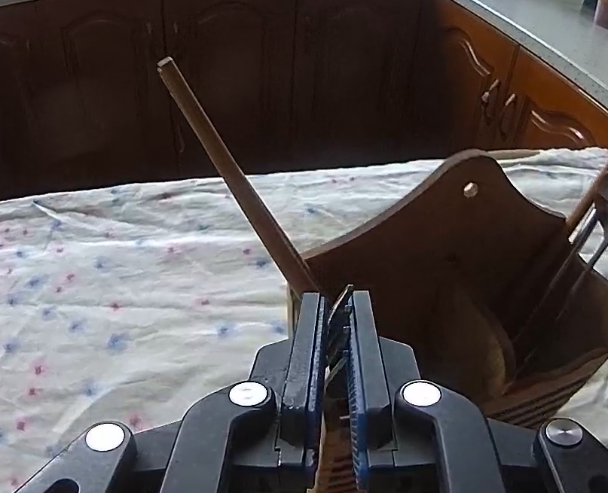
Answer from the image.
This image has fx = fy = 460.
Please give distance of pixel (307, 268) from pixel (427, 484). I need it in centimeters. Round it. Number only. 11
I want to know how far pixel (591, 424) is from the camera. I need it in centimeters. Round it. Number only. 27
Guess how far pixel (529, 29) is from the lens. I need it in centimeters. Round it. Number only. 76
